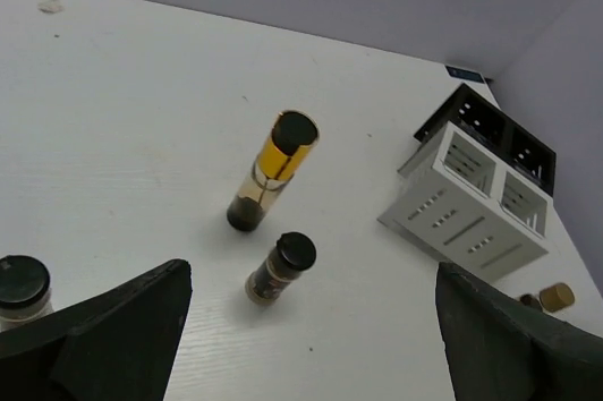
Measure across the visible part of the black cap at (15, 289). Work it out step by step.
Actual span ≈ 3.8 cm
Edge pixels: (15, 255), (15, 308)
Span in pixels = 308 - 255 = 53 px
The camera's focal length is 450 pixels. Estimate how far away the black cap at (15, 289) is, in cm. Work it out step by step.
Depth = focal length × actual span / span in pixels = 450 × 3.8 / 53 = 32.3 cm
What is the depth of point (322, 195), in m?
0.613
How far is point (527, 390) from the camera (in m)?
0.080
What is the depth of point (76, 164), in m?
0.479
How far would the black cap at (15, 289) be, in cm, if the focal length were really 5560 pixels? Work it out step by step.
Depth = focal length × actual span / span in pixels = 5560 × 3.8 / 53 = 398.6 cm
